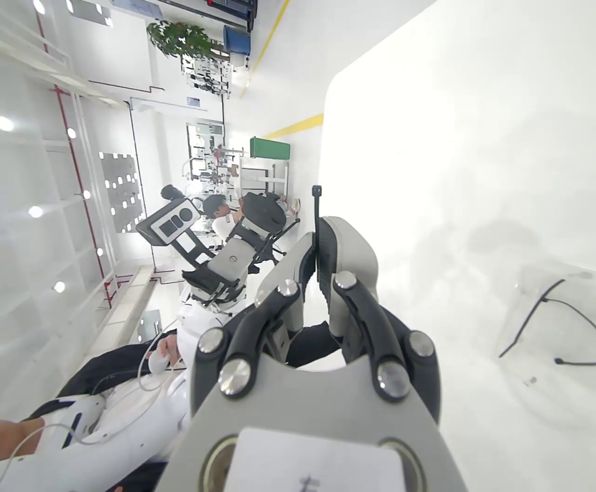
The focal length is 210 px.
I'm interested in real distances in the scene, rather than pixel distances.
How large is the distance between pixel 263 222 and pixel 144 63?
731.8 cm

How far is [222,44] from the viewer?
14.124 feet

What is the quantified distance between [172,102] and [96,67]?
1.520m

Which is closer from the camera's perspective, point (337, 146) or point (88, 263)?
point (337, 146)

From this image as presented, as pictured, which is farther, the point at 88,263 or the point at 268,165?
the point at 88,263

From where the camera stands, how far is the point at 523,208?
190 millimetres

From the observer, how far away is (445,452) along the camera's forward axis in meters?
0.045

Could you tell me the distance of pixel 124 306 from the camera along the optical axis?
16.641 ft

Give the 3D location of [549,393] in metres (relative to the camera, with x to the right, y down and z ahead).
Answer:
(0.201, 0.141, 0.177)

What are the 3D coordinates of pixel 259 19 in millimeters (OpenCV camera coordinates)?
(-964, -3598, 3552)

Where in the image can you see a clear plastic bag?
(543, 304)

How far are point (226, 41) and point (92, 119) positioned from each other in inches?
150.04

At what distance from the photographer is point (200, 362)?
64 mm

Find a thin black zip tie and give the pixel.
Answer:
[317,219]

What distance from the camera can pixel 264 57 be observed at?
3457 millimetres

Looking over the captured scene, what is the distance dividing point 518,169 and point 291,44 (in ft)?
10.265

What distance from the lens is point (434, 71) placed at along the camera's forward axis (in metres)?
0.263

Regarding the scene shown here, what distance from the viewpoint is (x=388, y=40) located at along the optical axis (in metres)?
0.326

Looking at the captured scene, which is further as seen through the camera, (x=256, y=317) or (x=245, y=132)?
(x=245, y=132)
